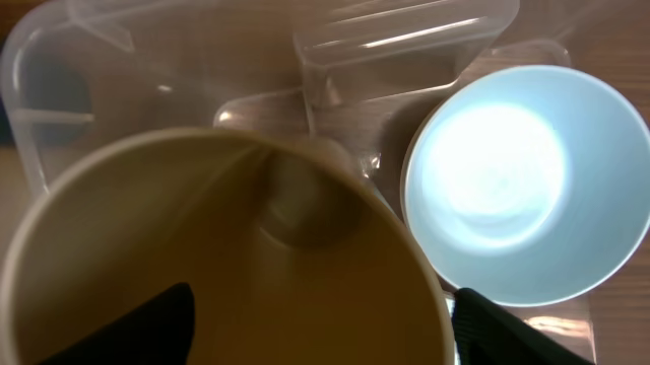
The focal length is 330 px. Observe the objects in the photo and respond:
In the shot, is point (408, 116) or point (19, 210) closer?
point (408, 116)

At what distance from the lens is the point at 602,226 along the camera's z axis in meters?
0.193

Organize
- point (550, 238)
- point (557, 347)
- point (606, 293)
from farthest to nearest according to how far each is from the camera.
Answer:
point (606, 293)
point (550, 238)
point (557, 347)

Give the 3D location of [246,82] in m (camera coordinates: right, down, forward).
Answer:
(-0.057, -0.072, 0.235)

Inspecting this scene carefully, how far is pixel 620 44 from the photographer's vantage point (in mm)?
217

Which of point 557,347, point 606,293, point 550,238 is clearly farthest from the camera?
point 606,293

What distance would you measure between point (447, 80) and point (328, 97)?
8.3 cm

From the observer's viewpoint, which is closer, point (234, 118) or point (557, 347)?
point (557, 347)

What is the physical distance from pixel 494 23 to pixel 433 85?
57 millimetres

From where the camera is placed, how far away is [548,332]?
243 mm

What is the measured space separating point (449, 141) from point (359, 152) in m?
0.062

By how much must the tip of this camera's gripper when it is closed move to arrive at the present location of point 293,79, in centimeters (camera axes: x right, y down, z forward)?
(-2.3, -10.7, 13.7)

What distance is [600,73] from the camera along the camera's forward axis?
220mm

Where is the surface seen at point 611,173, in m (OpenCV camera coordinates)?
(0.164, -0.006, 0.188)

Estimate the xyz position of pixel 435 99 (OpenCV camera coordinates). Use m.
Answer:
(0.075, -0.058, 0.227)

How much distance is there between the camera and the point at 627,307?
0.238 meters

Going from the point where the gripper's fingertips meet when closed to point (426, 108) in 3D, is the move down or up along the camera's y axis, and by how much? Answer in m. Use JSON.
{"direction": "up", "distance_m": 0.085}

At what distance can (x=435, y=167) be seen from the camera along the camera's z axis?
0.733 ft

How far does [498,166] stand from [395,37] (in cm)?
11.3

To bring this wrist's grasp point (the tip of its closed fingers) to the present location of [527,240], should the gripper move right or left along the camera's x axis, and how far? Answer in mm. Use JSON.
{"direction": "right", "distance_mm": 135}

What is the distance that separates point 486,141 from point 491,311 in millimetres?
171

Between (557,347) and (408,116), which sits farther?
(408,116)

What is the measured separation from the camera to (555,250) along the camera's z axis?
20.7 cm

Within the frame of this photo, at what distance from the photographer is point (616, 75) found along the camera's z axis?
0.720 feet

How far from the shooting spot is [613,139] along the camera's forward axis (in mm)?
181

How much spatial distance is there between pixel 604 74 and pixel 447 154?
0.118m

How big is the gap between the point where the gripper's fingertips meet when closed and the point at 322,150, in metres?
0.153
